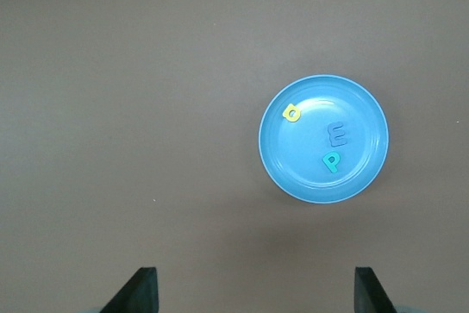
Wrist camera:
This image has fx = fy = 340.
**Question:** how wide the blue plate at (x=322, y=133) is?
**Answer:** 19.7 centimetres

